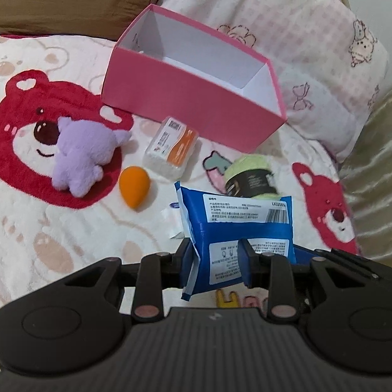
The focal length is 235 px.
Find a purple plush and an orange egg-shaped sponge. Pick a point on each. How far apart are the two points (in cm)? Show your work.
Purple plush: at (83, 153), depth ≈ 24.4 cm
Orange egg-shaped sponge: at (134, 187), depth ≈ 26.2 cm
Offset across the image ≈ 7.3 cm
Depth offset = 26.2 − 24.4 = 1.8 cm
Total distance = √(offset across the image² + depth offset²) = √(7.3² + 1.8²) = 7.5 cm
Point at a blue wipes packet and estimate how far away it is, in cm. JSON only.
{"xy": [236, 215], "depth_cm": 14.6}
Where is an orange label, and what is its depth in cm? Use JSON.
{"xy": [183, 146], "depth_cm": 33.0}
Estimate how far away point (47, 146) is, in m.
0.25
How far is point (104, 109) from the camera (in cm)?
32.5
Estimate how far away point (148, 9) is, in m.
0.34
